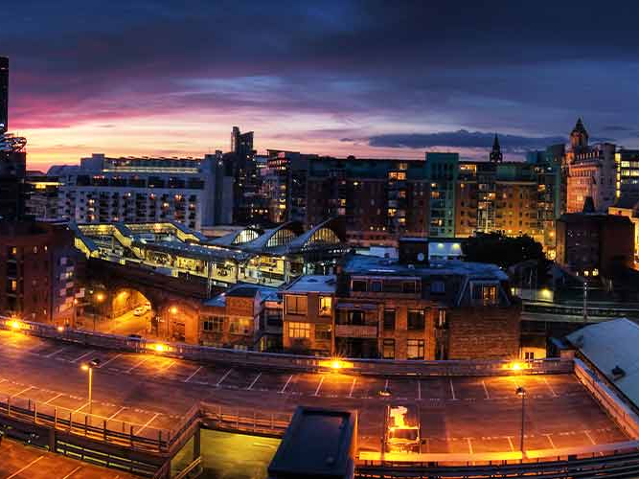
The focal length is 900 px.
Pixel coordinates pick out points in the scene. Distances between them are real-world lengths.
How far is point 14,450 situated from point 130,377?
803cm

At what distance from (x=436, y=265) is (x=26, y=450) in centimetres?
4207

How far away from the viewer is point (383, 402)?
35399 millimetres

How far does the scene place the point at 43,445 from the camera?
29111 millimetres

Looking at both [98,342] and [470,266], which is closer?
[98,342]

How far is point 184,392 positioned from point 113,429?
17.4ft

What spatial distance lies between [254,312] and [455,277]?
717 inches

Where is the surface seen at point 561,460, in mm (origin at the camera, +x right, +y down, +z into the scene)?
(7314, 6739, 28387)

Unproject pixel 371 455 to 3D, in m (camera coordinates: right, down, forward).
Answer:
(1.54, 6.60, 27.73)

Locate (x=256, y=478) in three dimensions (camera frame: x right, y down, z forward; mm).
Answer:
(-2160, 8095, 30298)

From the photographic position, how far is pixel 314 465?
22684 millimetres

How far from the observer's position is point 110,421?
29.7 meters

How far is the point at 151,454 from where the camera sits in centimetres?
2773

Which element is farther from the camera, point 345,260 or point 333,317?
point 345,260

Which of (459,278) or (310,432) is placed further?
(459,278)

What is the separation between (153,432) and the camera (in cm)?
2959

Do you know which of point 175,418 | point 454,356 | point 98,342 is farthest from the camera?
point 454,356

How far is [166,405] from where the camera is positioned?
33181mm

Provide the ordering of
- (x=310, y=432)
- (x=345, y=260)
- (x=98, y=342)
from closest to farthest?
1. (x=310, y=432)
2. (x=98, y=342)
3. (x=345, y=260)

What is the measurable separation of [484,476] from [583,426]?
7.55 metres

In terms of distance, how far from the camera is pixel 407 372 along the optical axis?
39.3m

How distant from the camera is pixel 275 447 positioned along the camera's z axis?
1262 inches

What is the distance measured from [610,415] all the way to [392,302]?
85.0 ft
